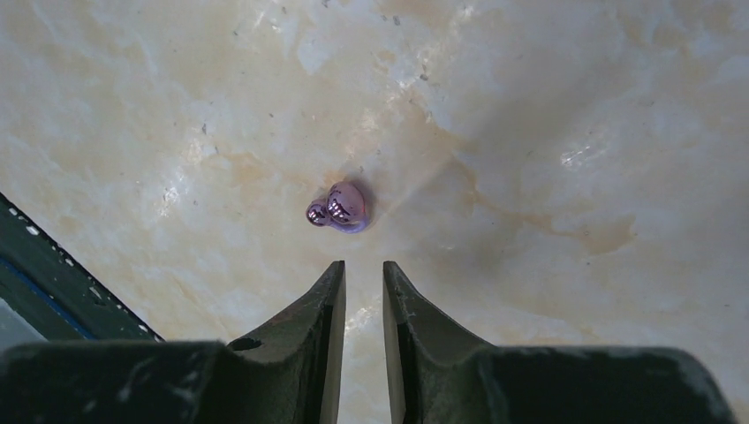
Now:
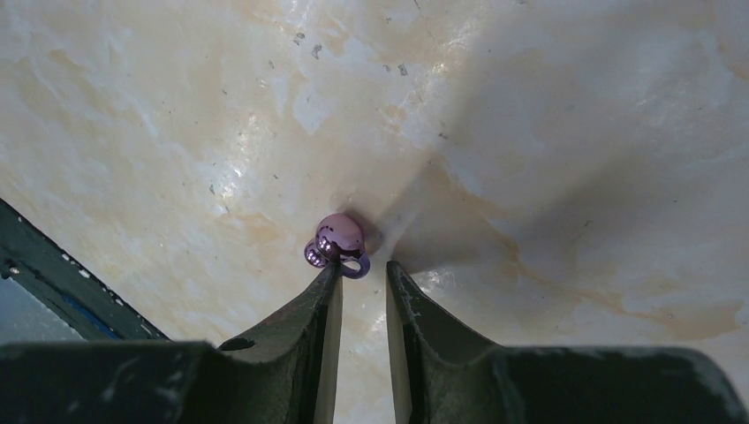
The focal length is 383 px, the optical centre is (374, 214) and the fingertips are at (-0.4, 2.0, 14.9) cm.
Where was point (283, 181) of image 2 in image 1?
[277, 119]
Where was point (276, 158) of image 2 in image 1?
[274, 97]
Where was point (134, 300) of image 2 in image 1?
[88, 258]
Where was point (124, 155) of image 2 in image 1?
[116, 95]
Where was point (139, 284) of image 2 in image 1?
[98, 239]
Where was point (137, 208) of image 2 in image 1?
[116, 151]
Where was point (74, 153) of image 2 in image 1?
[56, 92]
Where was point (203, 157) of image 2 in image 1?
[201, 96]
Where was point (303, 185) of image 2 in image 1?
[296, 123]
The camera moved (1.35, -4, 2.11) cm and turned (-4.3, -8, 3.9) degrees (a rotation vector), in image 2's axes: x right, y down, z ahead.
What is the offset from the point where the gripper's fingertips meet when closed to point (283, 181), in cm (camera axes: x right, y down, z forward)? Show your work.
Same point in image 1: (277, 119)
Lens distortion: small
Corrected for the turn = (277, 119) rotated by (4.3, 8, -3.9) degrees = (324, 96)
Disparity in y = 96 - 181 = -85 px
Pixels from centre = 96 - 214 = -118 px
Depth = (focal length * move down - pixels from centre * move ahead) / disparity = (383 * (-4) - (-118) * 2.11) / (-85) = (-1532 - (-248.98)) / (-85) = -1283.02 / (-85) = 15.1 cm
Right of the camera = (x - centre x) * depth / focal length = (283 - 374) * 15.1 / 383 = -3.6 cm
Down from the camera = (y - centre y) * depth / focal length = (181 - 214) * 15.1 / 383 = -1.3 cm
From the fingertips = (right, down, depth) - fingertips = (-3.6, -1.3, 15.1) - (-0.4, 2.0, 14.9) = (-3.2, -3.3, 0.2) cm
Between the fingers? no
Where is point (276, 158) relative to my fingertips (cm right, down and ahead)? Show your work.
Same point in image 1: (274, 97)
Lens distortion: small
Corrected for the turn = (274, 97) rotated by (4.3, 8, -3.9) degrees = (319, 74)
Disparity in y = 74 - 158 = -84 px
Pixels from centre = 74 - 214 = -140 px
Depth = (focal length * move down - pixels from centre * move ahead) / disparity = (383 * (-4) - (-140) * 2.11) / (-84) = (-1532 - (-295.4)) / (-84) = -1236.6 / (-84) = 14.7 cm
Right of the camera = (x - centre x) * depth / focal length = (276 - 374) * 14.7 / 383 = -3.8 cm
Down from the camera = (y - centre y) * depth / focal length = (158 - 214) * 14.7 / 383 = -2.1 cm
From the fingertips = (right, down, depth) - fingertips = (-3.8, -2.1, 14.7) - (-0.4, 2.0, 14.9) = (-3.4, -4.1, -0.2) cm
Between the fingers? no
